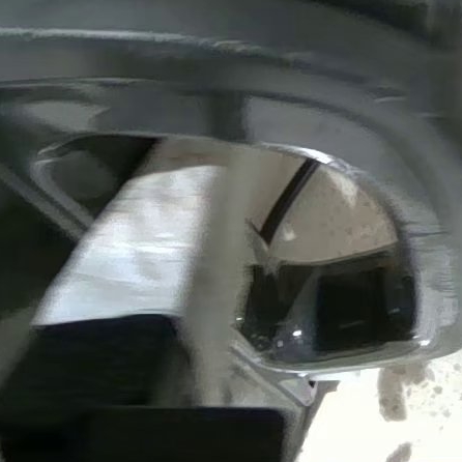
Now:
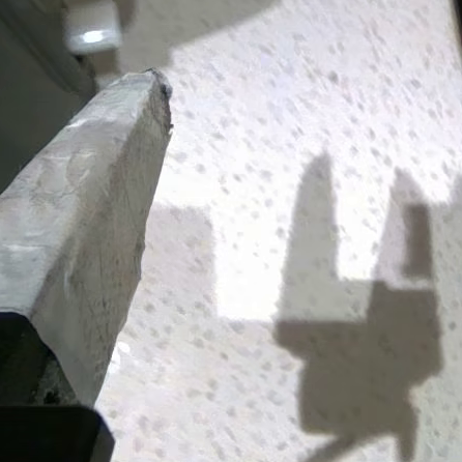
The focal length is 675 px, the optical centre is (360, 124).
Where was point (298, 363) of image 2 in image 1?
out of view
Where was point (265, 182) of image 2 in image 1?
out of view
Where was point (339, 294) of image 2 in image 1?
out of view
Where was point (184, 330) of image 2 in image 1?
out of view
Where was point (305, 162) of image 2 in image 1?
out of view
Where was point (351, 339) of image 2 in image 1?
out of view
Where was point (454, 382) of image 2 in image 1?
out of view
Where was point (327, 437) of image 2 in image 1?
out of view
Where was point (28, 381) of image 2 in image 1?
on the gripper
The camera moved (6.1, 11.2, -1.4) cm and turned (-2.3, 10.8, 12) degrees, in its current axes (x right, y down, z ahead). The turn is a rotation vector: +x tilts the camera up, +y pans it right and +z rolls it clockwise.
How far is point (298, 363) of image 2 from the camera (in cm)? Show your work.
Match in image 1: out of view, so can't triangulate
Depth: about 22.1 cm
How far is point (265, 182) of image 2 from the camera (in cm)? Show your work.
Match in image 1: out of view, so can't triangulate
Depth: about 25.1 cm
